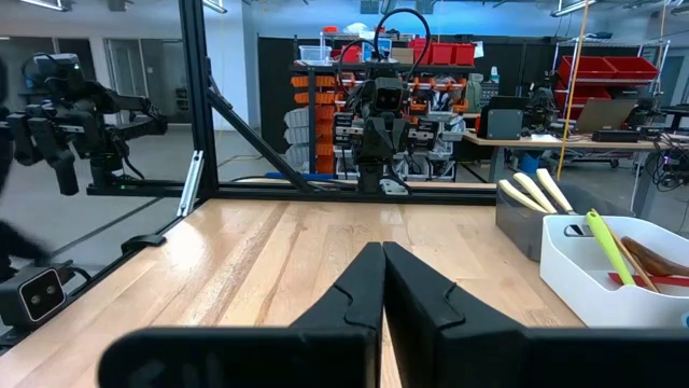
Q: is point (412, 179) more distant from the lens than point (610, 269)
A: yes
Q: Which is closer to where the photo was taken from, point (341, 285) or point (141, 184)? Reply in plain English.
A: Between point (341, 285) and point (141, 184), the one that comes first in depth is point (341, 285).
Q: Pick the farther one: point (670, 240) or point (242, 167). Reply in plain English.
A: Between point (242, 167) and point (670, 240), the one that lies farther from the camera is point (242, 167).
Q: From where this photo was taken, how far away is point (646, 255)? Reply in plain English.
A: The camera depth at point (646, 255) is 39.8 centimeters.
